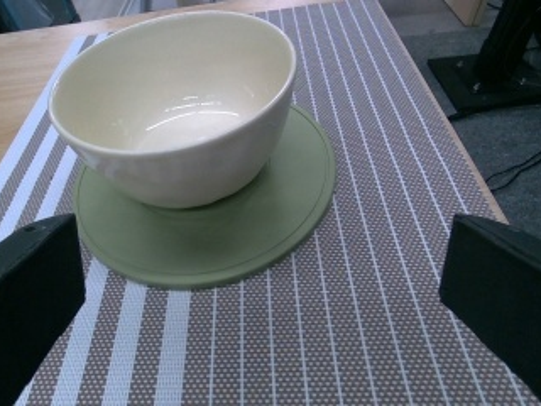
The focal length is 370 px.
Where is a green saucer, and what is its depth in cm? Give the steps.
Position in the image: (271, 229)
Opposite edges: (87, 246), (335, 173)
Size in pixels = √((335 − 87)² + (246 − 173)²) = 259 px
Real size ≈ 14.3 cm
Depth = focal length × real size ÷ size in pixels = 370 × 14.3 ÷ 259 = 20.4 cm
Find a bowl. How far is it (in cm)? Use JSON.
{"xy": [174, 105], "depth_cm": 24.2}
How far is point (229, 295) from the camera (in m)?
0.176
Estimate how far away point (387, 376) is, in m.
0.144
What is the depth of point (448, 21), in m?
1.538
